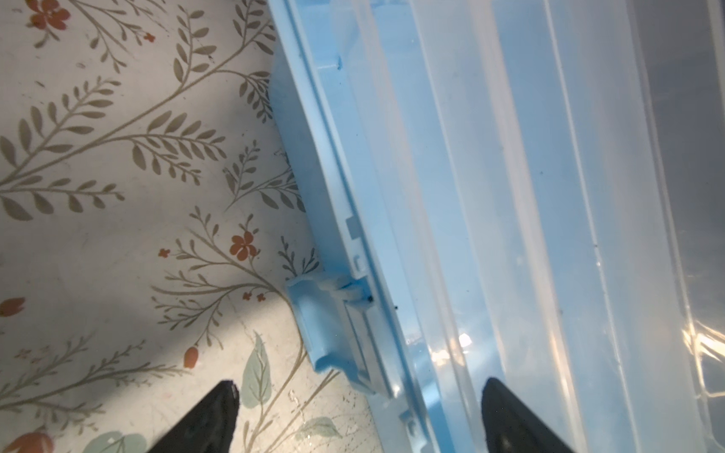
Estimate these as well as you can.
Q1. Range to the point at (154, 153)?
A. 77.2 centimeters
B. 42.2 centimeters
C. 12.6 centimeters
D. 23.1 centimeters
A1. C

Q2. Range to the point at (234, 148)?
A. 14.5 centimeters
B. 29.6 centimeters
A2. A

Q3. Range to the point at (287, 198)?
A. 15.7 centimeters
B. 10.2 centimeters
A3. A

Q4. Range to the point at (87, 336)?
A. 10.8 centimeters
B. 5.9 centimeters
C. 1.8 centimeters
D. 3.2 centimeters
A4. A

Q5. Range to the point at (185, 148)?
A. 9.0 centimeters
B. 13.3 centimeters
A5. B

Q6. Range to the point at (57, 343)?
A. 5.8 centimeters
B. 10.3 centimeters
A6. B

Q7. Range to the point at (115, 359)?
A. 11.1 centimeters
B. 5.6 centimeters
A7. A

